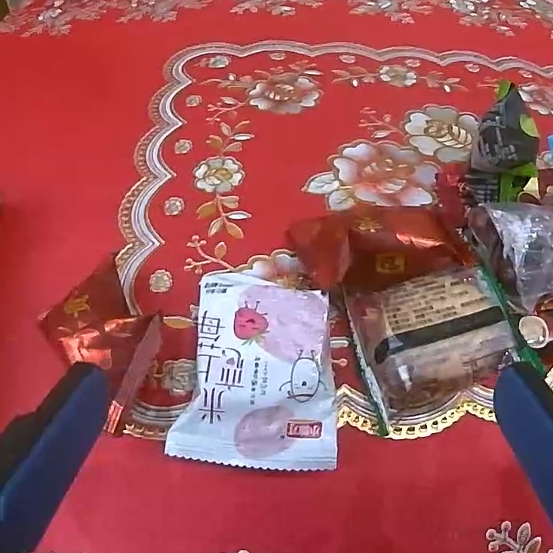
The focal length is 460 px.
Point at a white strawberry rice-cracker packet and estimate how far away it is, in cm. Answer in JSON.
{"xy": [262, 408], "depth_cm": 15.8}
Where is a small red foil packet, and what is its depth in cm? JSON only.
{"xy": [90, 326], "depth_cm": 15.4}
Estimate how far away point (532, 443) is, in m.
0.08
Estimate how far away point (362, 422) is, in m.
0.17
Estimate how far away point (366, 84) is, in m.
0.30
